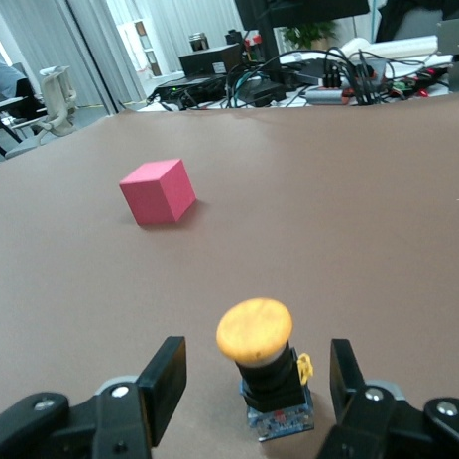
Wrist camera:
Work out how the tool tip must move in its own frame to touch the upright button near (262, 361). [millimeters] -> right 2 millimeters, up 0 millimeters, forward 8 millimeters
